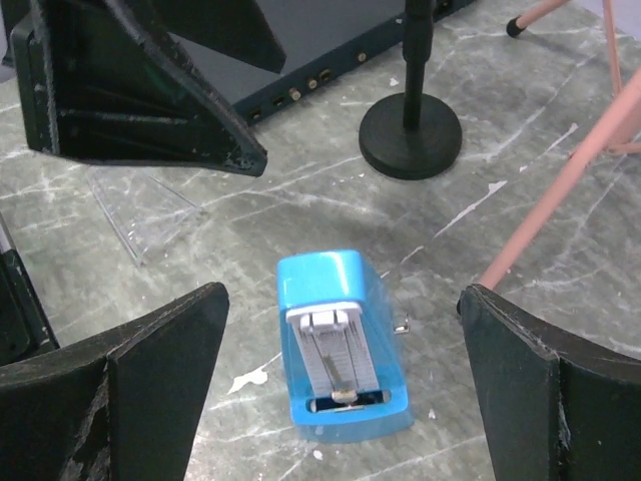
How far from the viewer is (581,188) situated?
41.2 cm

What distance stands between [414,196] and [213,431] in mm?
277

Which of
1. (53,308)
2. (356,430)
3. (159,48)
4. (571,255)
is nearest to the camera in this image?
(159,48)

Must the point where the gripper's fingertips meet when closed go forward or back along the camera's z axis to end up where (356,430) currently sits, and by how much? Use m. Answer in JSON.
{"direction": "forward", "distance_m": 0.159}

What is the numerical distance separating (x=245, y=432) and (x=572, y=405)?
1.079 ft

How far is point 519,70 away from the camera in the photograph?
490 mm

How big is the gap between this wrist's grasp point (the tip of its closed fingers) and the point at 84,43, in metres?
0.122

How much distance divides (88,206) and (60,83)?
357 mm

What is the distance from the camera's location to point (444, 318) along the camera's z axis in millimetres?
374

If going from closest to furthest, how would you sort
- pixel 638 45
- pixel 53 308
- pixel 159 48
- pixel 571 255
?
pixel 159 48
pixel 571 255
pixel 53 308
pixel 638 45

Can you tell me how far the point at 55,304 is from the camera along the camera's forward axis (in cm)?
43.2

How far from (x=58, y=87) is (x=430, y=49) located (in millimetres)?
289

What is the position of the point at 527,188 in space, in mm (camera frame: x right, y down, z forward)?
(208, -52, 419)

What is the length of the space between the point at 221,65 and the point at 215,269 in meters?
0.228

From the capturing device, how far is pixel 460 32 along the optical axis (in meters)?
0.528

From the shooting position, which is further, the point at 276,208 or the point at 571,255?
the point at 276,208

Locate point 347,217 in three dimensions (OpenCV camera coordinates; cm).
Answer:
(2.7, -2.2, 43.2)

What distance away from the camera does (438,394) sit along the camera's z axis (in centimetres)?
34.7

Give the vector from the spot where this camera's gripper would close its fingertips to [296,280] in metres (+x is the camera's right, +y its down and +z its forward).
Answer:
(-0.018, -0.001, 0.045)

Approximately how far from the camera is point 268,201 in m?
0.451

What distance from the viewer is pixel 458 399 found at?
0.343m

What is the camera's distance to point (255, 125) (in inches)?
19.66

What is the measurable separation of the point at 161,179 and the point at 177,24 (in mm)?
263

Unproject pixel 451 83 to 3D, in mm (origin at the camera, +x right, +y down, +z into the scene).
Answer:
(153, -183, 493)

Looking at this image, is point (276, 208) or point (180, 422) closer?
point (180, 422)

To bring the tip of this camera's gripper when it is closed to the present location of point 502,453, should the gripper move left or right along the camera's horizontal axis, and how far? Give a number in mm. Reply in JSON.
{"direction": "right", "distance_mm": 38}
